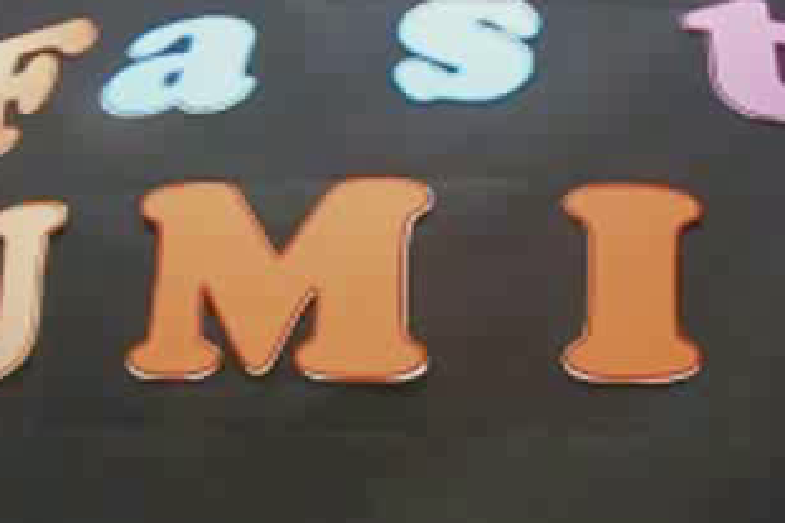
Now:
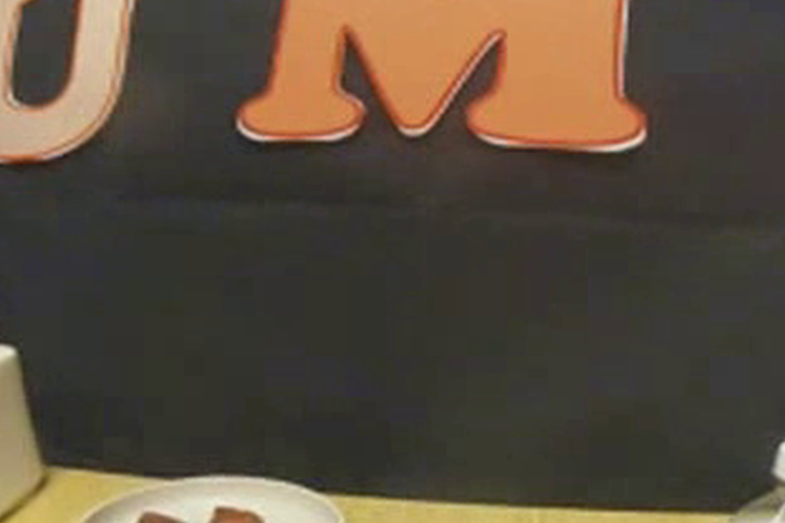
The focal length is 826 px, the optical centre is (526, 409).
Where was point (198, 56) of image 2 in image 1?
[95, 302]
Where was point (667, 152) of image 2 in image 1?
[446, 377]
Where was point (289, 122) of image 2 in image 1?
[165, 363]
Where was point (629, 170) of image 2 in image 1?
[418, 393]
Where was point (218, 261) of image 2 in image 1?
[115, 468]
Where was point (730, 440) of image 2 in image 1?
out of view
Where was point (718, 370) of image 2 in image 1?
out of view
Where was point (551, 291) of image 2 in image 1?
[366, 485]
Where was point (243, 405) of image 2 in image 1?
out of view
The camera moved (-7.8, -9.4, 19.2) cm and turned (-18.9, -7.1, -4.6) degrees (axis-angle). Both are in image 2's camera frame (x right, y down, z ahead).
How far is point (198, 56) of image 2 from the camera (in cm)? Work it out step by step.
Match in image 1: (95, 302)
Lens distortion: too large to triangulate
Depth ≈ 60.8 cm
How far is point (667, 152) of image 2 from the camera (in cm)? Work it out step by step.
Match in image 1: (446, 377)
Lens distortion: too large to triangulate
Depth ≈ 61.6 cm
